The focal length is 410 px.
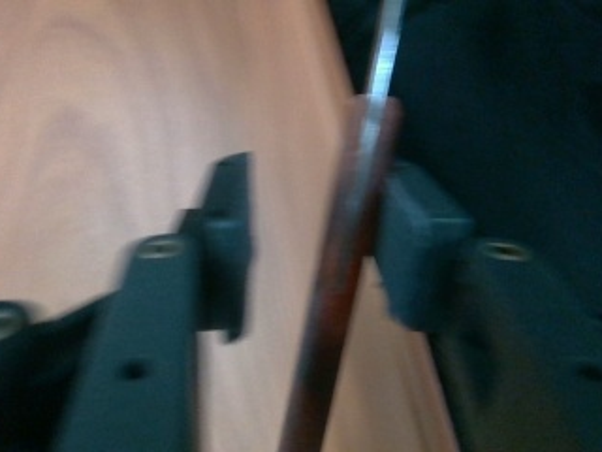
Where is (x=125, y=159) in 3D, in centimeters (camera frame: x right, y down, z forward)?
(-8.3, -3.1, 18.8)

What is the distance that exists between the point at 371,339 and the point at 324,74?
0.12 metres

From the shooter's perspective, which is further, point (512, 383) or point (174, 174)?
point (174, 174)

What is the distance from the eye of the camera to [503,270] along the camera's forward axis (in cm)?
7.4

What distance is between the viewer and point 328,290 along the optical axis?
9.5cm

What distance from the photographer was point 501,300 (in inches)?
2.63

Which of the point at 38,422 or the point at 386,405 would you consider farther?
the point at 386,405

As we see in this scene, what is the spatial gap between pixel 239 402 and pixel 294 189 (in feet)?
0.29

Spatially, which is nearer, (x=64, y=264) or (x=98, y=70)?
(x=64, y=264)

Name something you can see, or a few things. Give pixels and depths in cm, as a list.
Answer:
- brown handle [343,255]: 9.5 cm

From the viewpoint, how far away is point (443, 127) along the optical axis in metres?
0.18

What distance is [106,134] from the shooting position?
7.58 inches

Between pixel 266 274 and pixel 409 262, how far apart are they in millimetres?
94

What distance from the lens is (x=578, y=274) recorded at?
6.12 inches

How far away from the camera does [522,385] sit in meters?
0.06

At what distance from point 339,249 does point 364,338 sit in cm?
7.6

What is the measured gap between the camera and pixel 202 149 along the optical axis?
0.612 feet

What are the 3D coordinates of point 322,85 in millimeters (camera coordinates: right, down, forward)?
(10, -65, 190)
